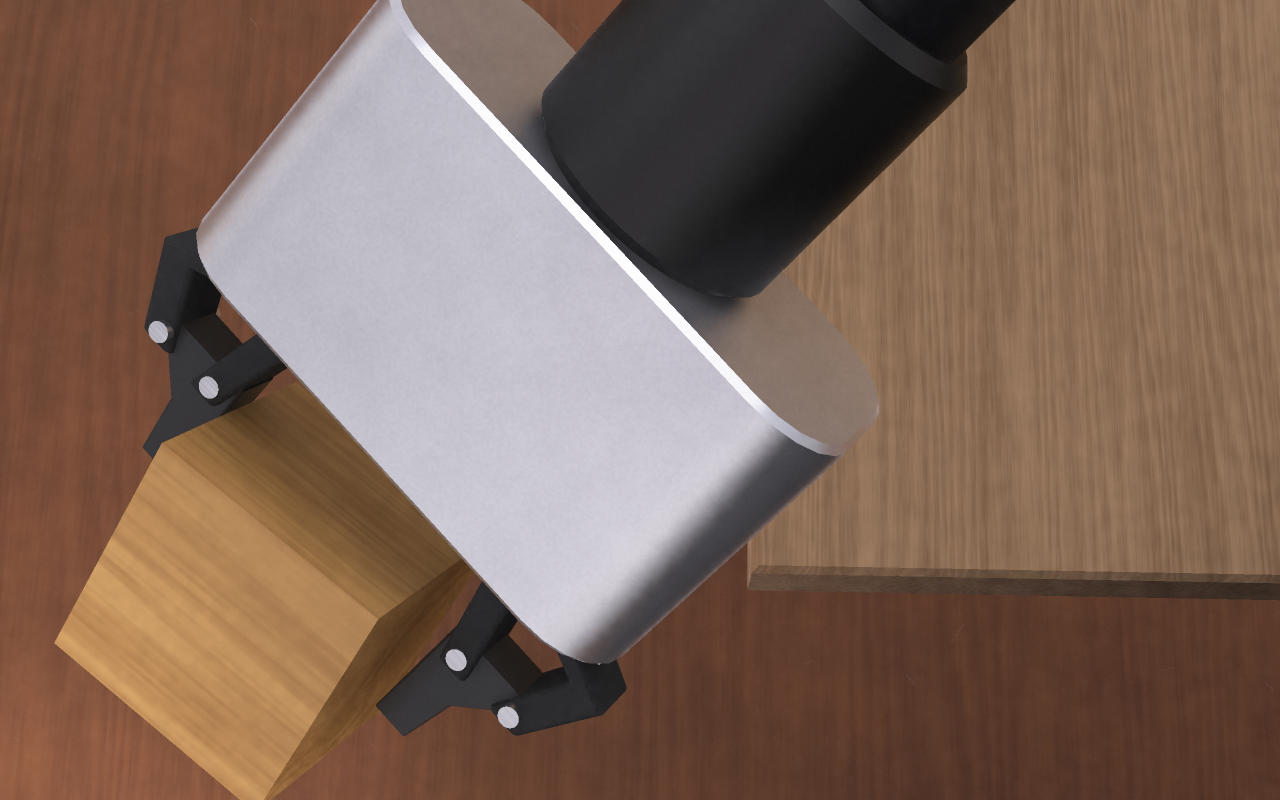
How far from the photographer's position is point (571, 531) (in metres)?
0.327

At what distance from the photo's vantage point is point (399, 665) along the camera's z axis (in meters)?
0.397

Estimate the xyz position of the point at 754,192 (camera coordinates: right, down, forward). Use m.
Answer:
(0.019, -0.034, 0.305)

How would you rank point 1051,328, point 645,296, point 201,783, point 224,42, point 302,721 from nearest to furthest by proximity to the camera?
point 645,296, point 302,721, point 1051,328, point 201,783, point 224,42

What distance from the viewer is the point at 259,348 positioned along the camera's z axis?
36.3 cm

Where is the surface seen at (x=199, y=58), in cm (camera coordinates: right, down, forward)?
(-33.1, -25.7, 140.7)

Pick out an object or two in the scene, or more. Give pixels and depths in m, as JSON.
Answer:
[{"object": "block", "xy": [262, 592], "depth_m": 0.354}]

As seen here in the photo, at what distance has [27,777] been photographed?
4.138 ft

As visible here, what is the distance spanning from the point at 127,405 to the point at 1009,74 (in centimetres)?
91.6

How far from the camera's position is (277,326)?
1.109 ft

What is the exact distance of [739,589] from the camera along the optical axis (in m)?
1.292

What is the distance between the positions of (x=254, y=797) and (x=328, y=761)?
3.019 ft

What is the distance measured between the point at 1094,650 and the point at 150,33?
825mm

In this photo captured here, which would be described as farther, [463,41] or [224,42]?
[224,42]

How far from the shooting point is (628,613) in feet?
1.091

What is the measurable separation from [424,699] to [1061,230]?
0.853ft

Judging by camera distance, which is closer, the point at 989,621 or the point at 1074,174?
the point at 1074,174

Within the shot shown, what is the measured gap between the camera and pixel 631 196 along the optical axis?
1.010ft
